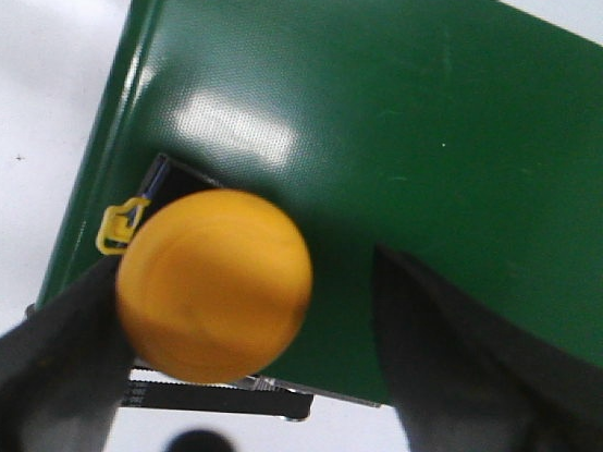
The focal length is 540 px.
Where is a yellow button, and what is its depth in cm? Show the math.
Pixel: (214, 282)
Edges: (118, 286), (310, 286)
Size in pixels = 310 - 118 = 192 px
Physical size ≈ 3.9 cm
Distance from the camera = focal length × physical size / size in pixels = 540 × 3.9 / 192 = 11.0 cm
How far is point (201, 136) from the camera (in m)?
0.18
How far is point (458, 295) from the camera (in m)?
0.10
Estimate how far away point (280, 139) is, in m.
0.18
